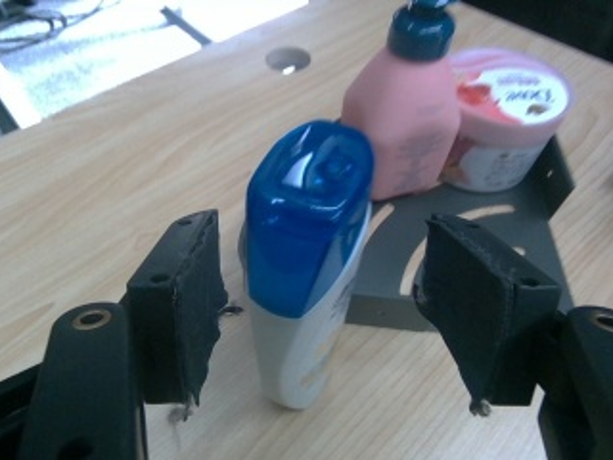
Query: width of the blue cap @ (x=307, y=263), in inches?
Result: approx. 1.4 in
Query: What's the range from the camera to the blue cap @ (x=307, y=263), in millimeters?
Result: approx. 125 mm
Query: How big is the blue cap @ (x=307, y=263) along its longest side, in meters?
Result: approx. 0.064 m
